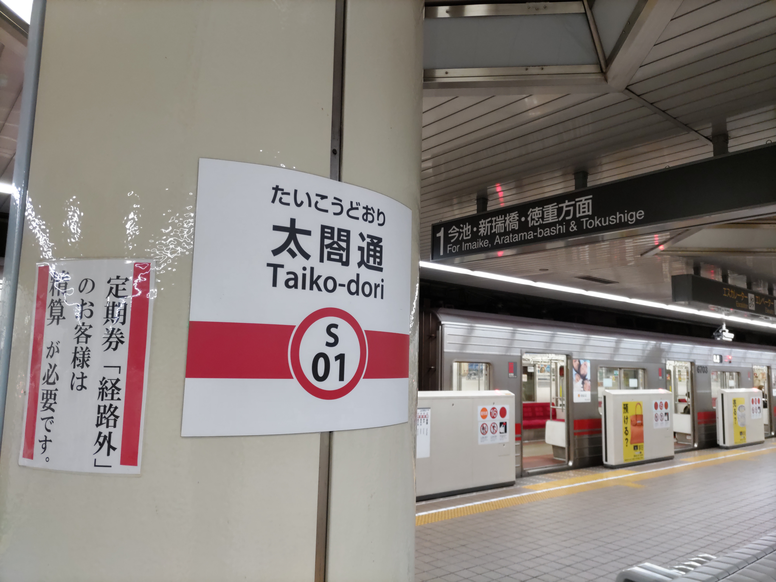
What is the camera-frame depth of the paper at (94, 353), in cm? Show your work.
Edges: (94, 259), (79, 471)
Real size across the view ≈ 30.5 cm
Size in pixels = sqrt((94 - 79)^2 + (471 - 259)^2) = 213 px
Focal length ≈ 580 px
Depth = focal length * real size / size in pixels = 580 * 30.5 / 213 = 83.1 cm
